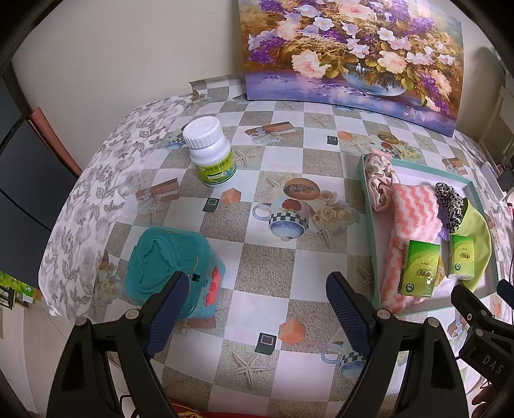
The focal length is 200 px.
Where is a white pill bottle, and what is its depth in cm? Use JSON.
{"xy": [210, 151], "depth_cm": 23.5}
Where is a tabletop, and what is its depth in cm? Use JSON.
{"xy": [263, 267], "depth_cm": 23.4}
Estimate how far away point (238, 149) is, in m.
0.340
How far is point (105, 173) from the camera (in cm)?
38.4
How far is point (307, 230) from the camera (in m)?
0.249
